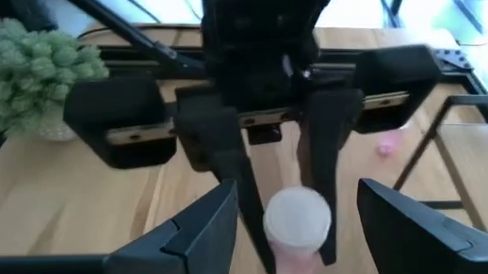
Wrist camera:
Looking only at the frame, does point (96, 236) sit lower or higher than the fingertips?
Point (96, 236) is lower in the frame.
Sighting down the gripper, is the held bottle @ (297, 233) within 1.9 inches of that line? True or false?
true
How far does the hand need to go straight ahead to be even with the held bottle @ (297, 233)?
It's 0.6 centimetres.
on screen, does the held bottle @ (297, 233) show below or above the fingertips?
In the image, the held bottle @ (297, 233) is below the fingertips.
